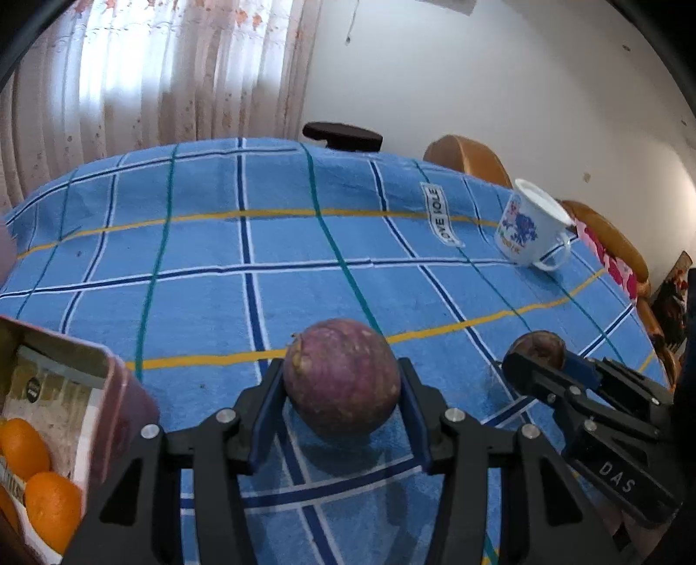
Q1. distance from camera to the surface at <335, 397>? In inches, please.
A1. About 3.3 in.

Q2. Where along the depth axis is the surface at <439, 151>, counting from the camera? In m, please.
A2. About 1.404 m.

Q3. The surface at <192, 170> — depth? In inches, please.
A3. About 8.9 in.

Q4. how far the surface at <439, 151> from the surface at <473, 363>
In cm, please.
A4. About 165.2 cm.

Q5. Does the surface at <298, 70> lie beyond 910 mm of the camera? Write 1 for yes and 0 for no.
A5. 1

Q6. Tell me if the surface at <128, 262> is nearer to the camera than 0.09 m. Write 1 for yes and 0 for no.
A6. 0

